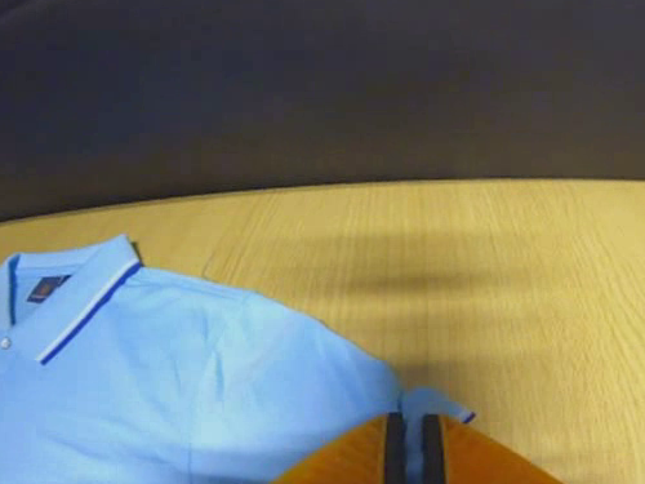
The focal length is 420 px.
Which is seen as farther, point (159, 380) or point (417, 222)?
point (417, 222)

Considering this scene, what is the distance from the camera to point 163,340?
0.700 ft

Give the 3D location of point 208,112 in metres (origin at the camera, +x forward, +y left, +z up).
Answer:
(0.287, 0.089, 0.108)

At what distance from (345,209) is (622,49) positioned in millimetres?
244

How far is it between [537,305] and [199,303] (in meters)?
0.193

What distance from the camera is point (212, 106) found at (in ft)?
0.925

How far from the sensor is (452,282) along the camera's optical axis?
232 millimetres

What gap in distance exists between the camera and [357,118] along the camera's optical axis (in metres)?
0.282

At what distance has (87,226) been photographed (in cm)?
36.2

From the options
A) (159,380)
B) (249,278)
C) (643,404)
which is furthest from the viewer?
(249,278)

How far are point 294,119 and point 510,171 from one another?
176 mm

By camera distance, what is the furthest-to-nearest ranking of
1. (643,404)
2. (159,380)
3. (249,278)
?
(249,278) → (159,380) → (643,404)

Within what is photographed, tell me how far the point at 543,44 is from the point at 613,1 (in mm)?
62

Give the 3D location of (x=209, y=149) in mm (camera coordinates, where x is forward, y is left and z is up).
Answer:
(317, 93, 84)

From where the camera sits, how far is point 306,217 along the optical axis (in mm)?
307

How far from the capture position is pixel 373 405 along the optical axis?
159 mm

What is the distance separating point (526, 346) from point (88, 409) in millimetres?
235

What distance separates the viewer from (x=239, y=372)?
188 millimetres

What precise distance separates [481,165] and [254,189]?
0.191m

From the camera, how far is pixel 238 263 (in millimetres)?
278

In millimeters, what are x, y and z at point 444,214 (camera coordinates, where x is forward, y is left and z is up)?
(283, -86, 22)

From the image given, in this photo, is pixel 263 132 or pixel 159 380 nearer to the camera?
pixel 159 380

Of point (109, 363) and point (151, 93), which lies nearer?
point (109, 363)
